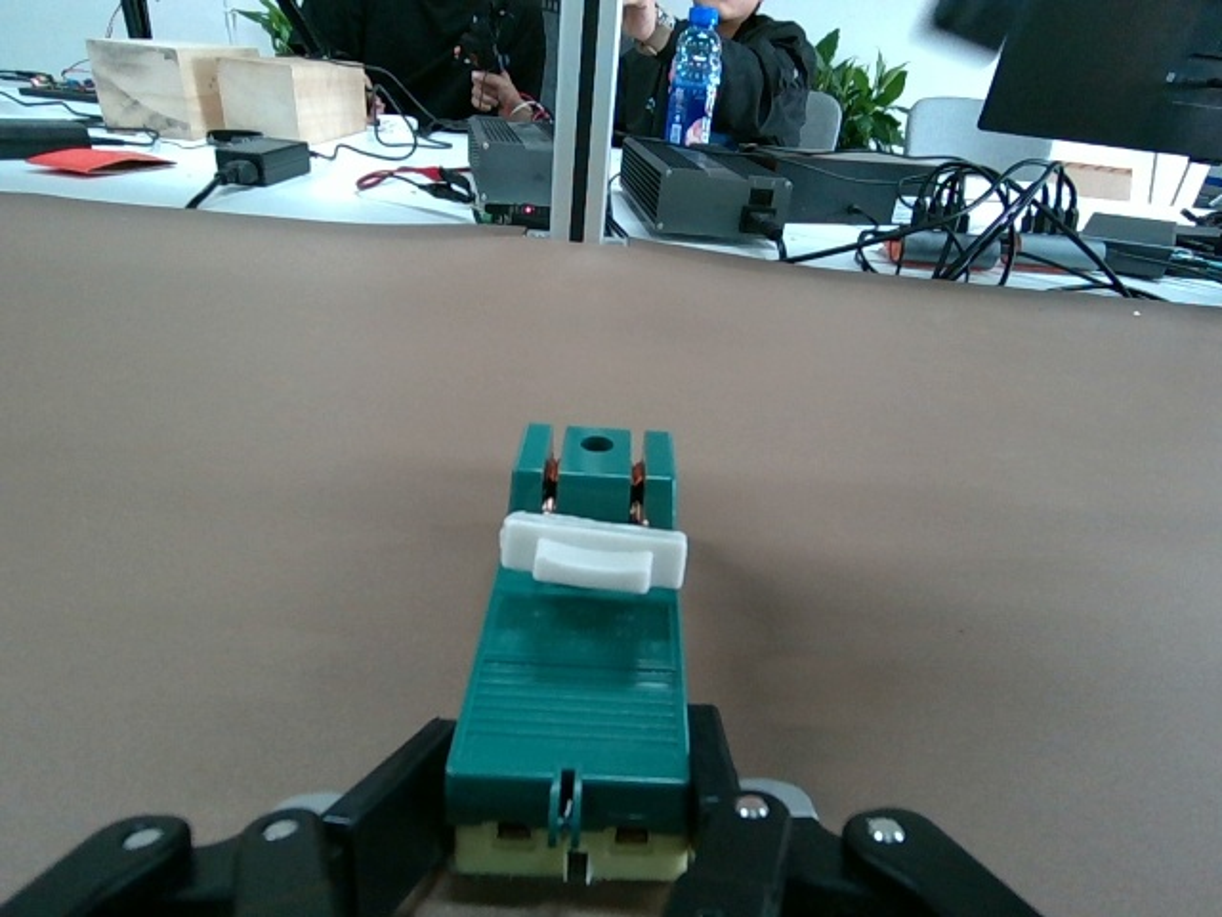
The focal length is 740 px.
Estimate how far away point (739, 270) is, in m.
0.546
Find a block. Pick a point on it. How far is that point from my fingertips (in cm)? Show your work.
Where the fingertips would meet: at (570, 746), depth ≈ 16.4 cm
Block: at (281, 96), depth ≈ 86.0 cm
Forward = object depth - fingertip depth = 86.0 - 16.4 = 69.6 cm
Right of the fingertips ≈ -38.3 cm
Down from the fingertips ≈ -49.6 cm
Straight-line distance = √(forward² + right² + down²) = √(69.6² + (-38.3)² + (-49.6)²) = 93.7 cm
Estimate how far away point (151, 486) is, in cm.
23.7
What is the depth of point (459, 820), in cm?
12.5
